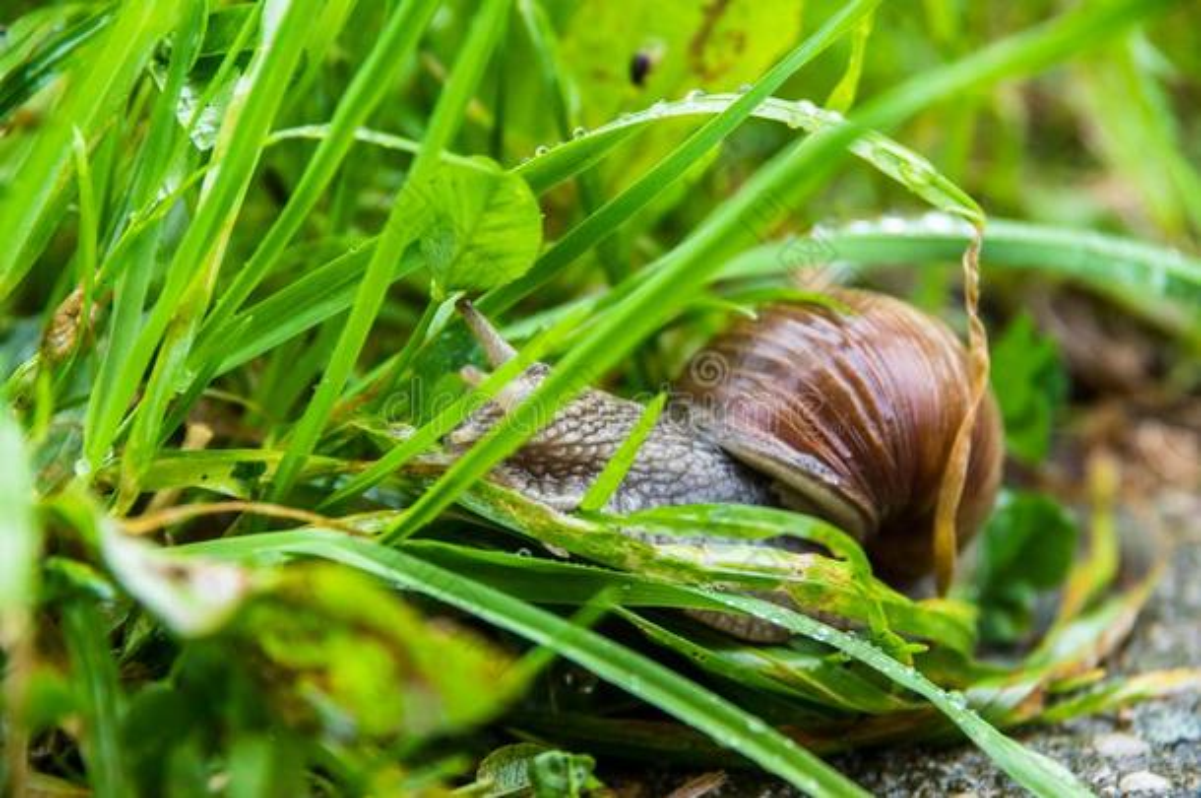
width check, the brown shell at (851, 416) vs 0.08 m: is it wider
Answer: no
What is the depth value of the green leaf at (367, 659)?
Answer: about 0.173 m
